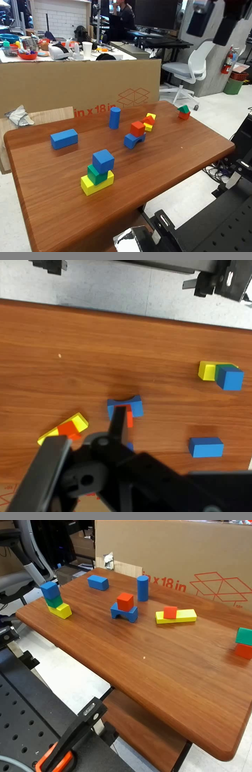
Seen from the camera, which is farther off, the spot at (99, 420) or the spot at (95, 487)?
The spot at (99, 420)
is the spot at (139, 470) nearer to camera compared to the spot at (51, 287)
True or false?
True
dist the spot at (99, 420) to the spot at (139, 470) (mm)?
409 millimetres
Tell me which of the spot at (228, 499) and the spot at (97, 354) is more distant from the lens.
The spot at (97, 354)
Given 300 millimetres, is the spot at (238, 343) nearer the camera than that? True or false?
False
